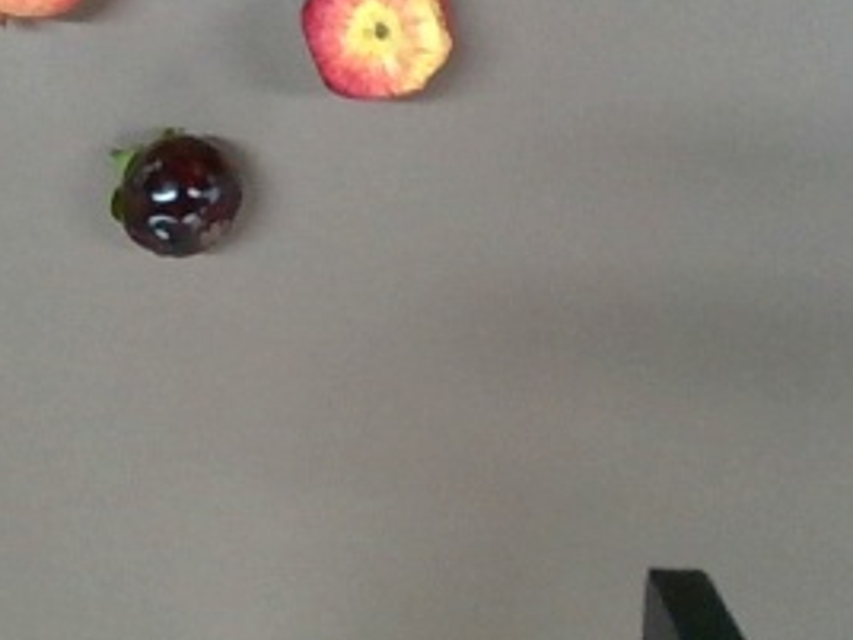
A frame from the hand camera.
- Would the small dark fruit at (179,183) be cut away before the middle if you cropped the photo bit by bit from its right side?
- no
- If we cropped this photo down to only its right half, would the small dark fruit at (179,183) still be in it?
- no
